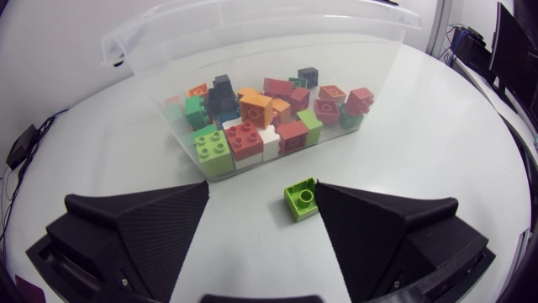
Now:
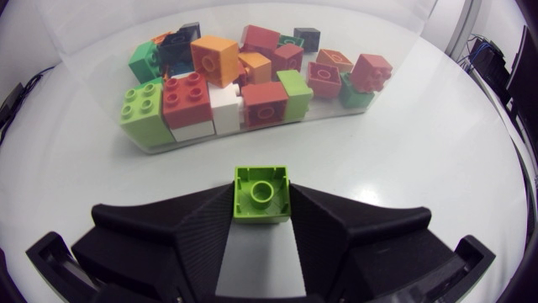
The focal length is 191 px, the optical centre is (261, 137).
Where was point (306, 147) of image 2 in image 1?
[322, 161]
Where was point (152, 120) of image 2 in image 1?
[224, 157]
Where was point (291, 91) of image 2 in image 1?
[309, 126]
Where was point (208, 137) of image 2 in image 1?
[258, 164]
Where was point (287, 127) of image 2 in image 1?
[307, 149]
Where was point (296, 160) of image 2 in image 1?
[317, 170]
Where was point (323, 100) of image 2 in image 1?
[328, 126]
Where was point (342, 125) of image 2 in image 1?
[344, 141]
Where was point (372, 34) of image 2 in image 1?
[356, 82]
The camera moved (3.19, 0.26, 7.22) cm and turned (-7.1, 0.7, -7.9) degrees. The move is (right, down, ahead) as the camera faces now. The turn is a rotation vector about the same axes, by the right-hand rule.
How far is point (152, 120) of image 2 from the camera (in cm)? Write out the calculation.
Match in image 1: (224, 157)
Lens distortion: too large to triangulate
Depth by eye ≈ 10.9 cm
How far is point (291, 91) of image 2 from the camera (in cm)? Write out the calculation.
Match in image 1: (309, 126)
Lens distortion: small
With the camera's turn undone = (309, 126) rotated by (7.1, -0.7, 7.9) degrees = (310, 109)
Disparity in x = 310 − 291 = 19 px
Pixels from centre = 310 − 261 = 49 px
Depth = (focal length × move right − pixels from centre × move ahead) ÷ disparity = (191 × 3.19 − 49 × 7.22) ÷ 19 = (609.29 − 353.78) ÷ 19 = 255.51 ÷ 19 = 13.4 cm
